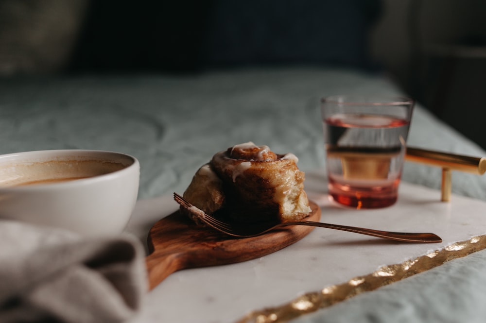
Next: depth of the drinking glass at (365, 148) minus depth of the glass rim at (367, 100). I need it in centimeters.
-8.3 centimetres.
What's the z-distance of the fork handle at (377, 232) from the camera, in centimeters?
43.9 centimetres.
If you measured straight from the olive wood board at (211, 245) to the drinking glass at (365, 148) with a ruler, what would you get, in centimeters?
18.2 centimetres.
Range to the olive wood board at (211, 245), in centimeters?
41.1 centimetres.
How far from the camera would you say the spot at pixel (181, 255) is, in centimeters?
39.8 centimetres.
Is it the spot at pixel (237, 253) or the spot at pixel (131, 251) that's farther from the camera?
The spot at pixel (237, 253).
